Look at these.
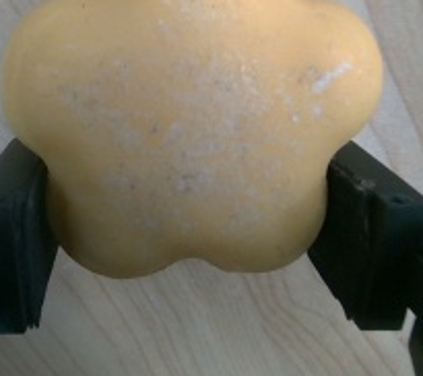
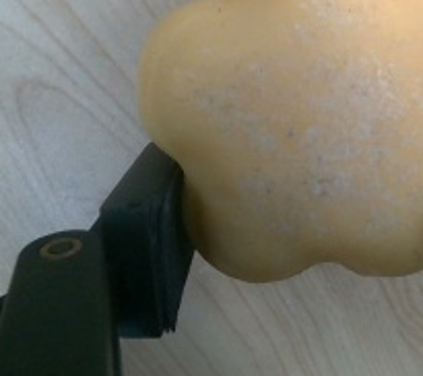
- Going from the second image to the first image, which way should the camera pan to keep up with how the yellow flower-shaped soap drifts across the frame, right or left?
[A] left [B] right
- [A] left
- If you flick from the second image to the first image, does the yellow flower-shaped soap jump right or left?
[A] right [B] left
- [B] left
